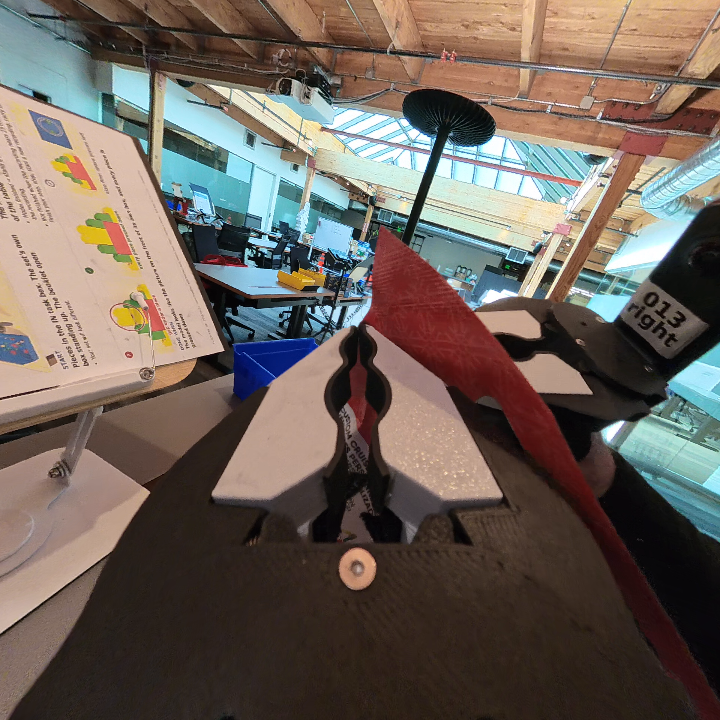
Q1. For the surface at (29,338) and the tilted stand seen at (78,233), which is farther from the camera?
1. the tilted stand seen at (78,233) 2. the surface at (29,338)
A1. 1

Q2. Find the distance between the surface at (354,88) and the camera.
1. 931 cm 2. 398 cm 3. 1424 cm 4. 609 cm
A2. 2

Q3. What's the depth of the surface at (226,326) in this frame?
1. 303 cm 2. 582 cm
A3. 1

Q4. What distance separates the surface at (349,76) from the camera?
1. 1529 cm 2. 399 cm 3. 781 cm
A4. 2

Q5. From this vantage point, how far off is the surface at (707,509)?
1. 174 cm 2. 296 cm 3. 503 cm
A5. 2

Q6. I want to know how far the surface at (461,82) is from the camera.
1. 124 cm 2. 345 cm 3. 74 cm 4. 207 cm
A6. 2

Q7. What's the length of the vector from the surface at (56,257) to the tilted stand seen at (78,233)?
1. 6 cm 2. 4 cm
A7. 2

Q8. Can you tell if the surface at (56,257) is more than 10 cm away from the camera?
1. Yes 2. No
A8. 1

